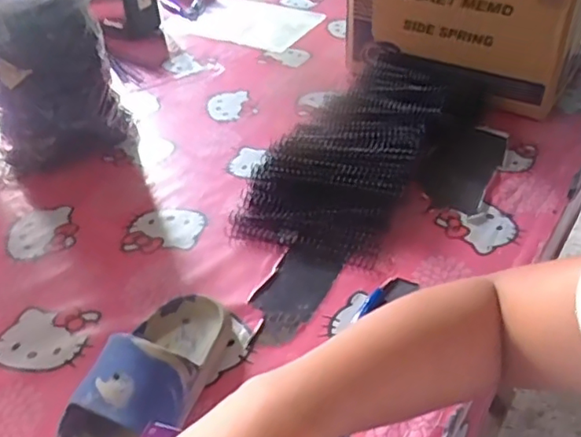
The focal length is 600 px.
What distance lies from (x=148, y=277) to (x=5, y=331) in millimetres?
130

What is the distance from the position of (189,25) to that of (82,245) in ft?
2.02

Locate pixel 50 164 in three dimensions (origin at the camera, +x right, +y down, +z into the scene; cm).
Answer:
(-27.1, -6.1, 69.7)

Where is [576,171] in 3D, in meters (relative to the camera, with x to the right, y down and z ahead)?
(0.340, -0.056, 0.691)

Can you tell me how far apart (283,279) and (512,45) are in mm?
480

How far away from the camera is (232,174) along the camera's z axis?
0.72 m

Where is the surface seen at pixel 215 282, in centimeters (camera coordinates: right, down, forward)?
(-7.3, 6.2, 58.1)

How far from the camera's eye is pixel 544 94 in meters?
0.78

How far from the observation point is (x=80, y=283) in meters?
0.59

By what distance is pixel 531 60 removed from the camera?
2.707ft

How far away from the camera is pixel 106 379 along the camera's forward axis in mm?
439

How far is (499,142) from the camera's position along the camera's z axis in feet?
2.49

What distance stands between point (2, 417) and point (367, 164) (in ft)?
1.35

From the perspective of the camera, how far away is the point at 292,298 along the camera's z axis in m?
0.55

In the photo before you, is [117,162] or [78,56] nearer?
[78,56]

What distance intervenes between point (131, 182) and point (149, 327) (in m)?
0.25

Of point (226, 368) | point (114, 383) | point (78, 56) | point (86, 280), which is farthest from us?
point (78, 56)

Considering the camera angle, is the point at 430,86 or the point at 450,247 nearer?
the point at 450,247

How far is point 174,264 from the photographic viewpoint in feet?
1.96

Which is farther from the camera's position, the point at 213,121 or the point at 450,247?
the point at 213,121

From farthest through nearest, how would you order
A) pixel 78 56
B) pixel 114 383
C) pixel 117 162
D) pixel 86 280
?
pixel 117 162
pixel 78 56
pixel 86 280
pixel 114 383

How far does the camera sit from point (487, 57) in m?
0.82

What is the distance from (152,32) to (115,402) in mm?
742
